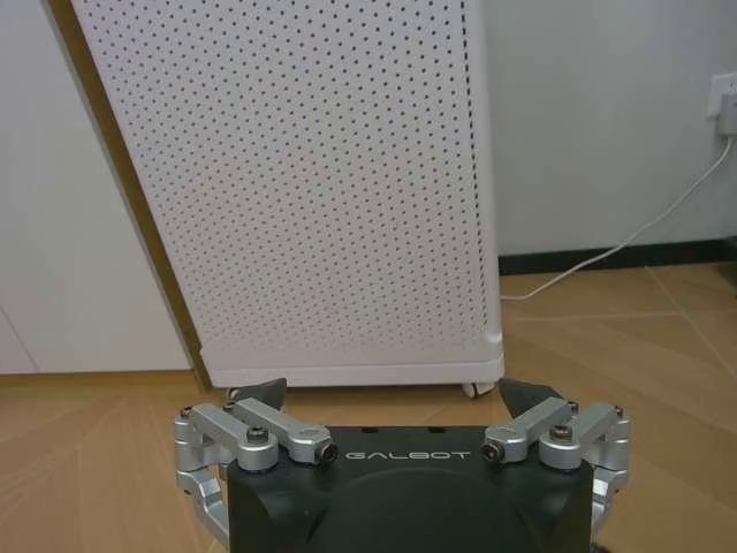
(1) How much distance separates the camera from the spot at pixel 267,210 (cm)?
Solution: 69.7 cm
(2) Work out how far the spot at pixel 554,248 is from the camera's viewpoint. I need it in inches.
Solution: 45.9 in
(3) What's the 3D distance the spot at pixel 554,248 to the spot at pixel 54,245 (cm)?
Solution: 111.7 cm
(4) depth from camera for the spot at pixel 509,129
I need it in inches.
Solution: 41.7 in
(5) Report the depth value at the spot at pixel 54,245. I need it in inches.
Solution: 33.2 in
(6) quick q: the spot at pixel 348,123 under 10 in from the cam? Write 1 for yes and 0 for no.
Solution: 0
